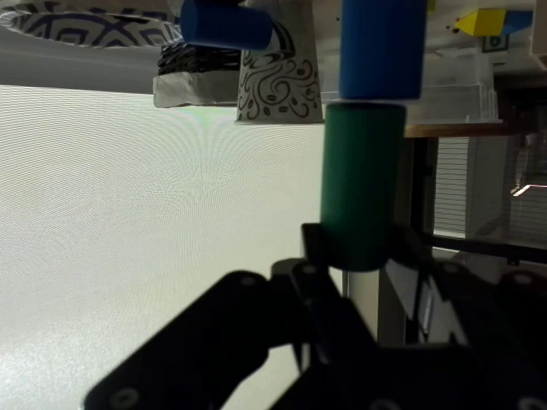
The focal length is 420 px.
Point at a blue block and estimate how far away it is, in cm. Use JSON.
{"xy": [382, 24], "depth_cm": 13.1}
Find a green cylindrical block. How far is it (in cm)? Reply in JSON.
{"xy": [364, 124], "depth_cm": 13.7}
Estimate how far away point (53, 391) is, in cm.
66.4
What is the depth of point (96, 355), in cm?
70.7
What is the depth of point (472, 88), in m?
0.63
